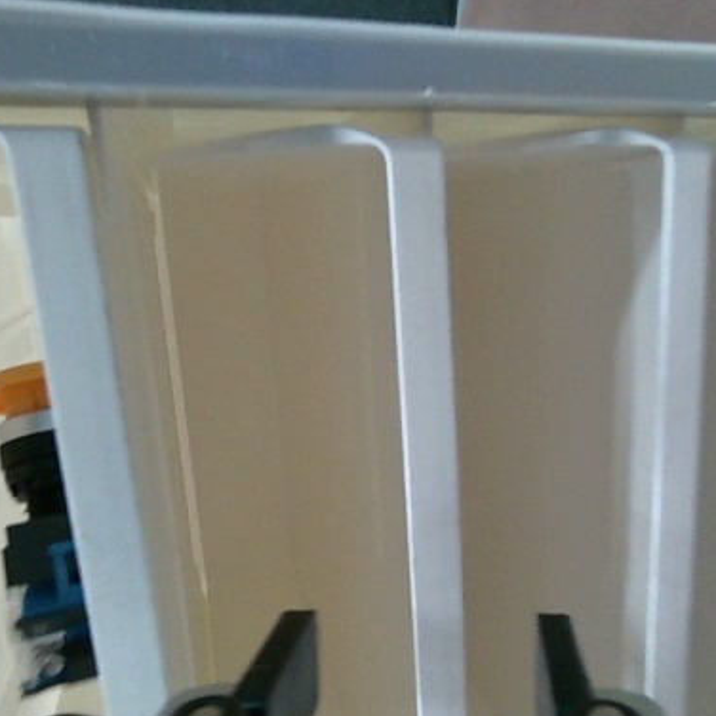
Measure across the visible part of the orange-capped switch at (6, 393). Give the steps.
Physical size ≈ 1.2 cm
Edge pixels: (1, 371), (13, 417)
Size in pixels = √((13 - 1)² + (417 - 371)²) = 48 px
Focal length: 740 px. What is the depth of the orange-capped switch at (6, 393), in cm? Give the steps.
Depth = focal length · physical size / size in pixels = 740 · 1.2 / 48 = 18.5 cm
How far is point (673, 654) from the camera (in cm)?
19.6
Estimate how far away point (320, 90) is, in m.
0.135
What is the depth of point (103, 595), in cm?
14.4
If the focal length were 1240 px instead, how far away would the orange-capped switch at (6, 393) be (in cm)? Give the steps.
Depth = focal length · physical size / size in pixels = 1240 · 1.2 / 48 = 31.0 cm
